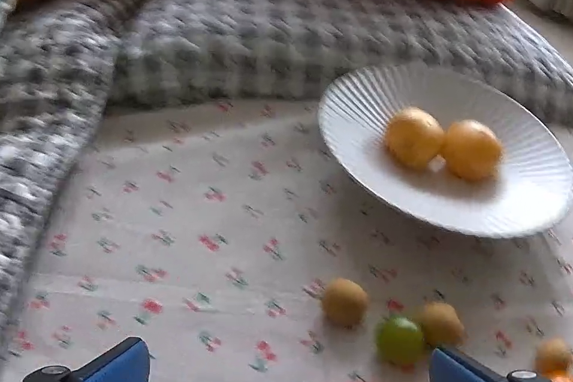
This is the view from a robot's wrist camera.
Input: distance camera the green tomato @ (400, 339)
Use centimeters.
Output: 23.9
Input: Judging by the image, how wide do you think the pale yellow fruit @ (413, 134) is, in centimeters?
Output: 4.5
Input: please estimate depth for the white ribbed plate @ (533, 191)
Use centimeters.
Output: 31.3
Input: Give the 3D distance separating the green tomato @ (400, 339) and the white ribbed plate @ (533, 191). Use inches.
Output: 7.0
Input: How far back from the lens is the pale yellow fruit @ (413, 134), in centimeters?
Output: 32.5
